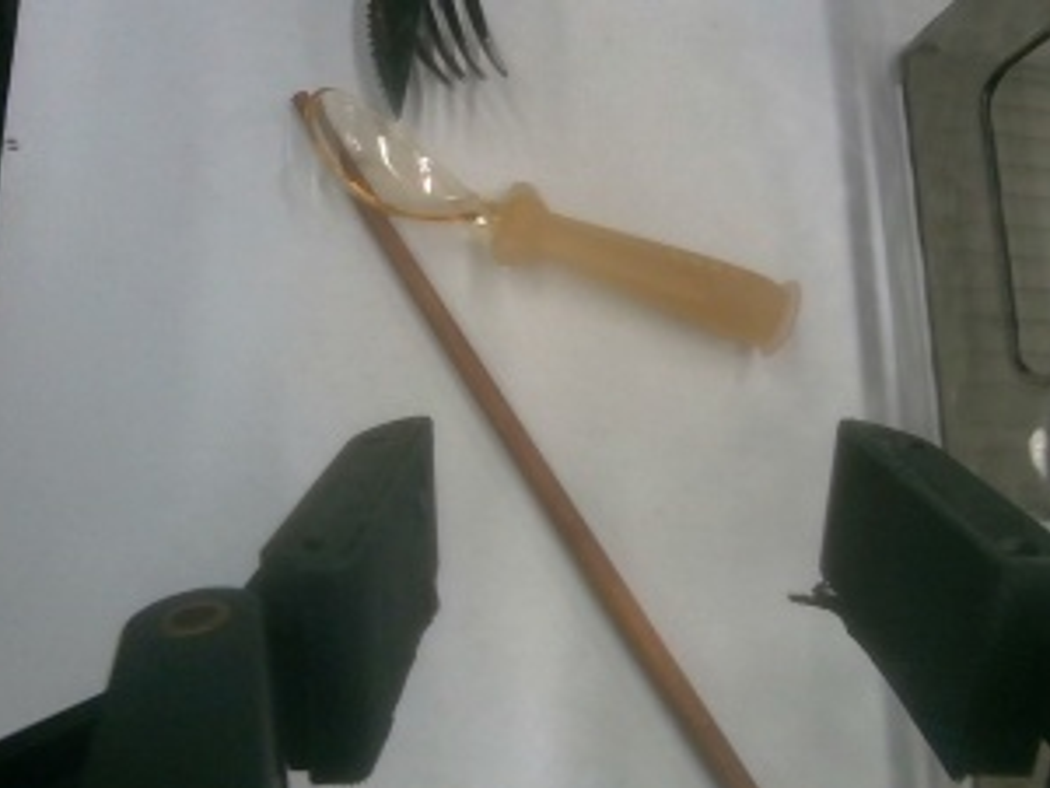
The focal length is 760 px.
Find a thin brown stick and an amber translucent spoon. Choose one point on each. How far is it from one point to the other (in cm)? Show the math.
Thin brown stick: pixel (638, 635), depth: about 19.0 cm
Amber translucent spoon: pixel (726, 299), depth: about 19.8 cm
Gap in the image plane: about 8.8 cm
Depth gap = 19.8 - 19.0 = 0.8 cm
Total distance = sqrt(gap in the image plane^2 + depth gap^2) = sqrt(8.8^2 + 0.8^2) = 8.8 cm
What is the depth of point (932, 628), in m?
0.078
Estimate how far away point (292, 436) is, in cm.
17.7
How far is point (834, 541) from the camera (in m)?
0.098
